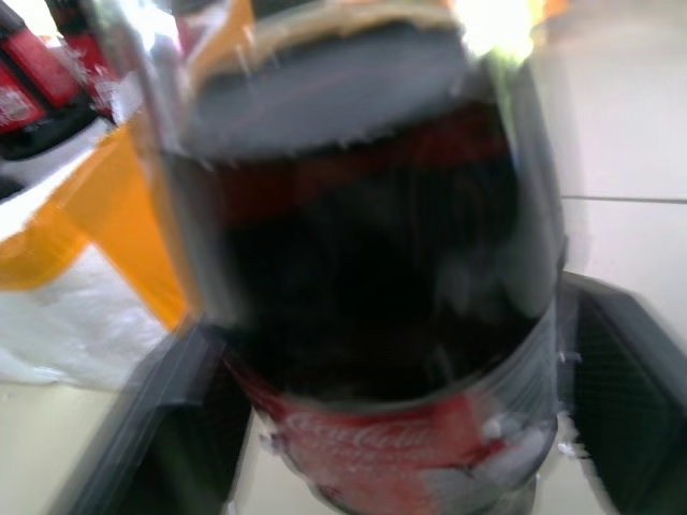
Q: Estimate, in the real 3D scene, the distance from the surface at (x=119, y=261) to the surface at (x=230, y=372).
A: approximately 9.1 centimeters
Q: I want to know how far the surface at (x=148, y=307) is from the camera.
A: approximately 15.0 centimeters
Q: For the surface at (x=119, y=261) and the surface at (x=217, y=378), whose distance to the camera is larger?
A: the surface at (x=119, y=261)
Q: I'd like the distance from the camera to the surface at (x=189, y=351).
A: approximately 6.6 centimeters
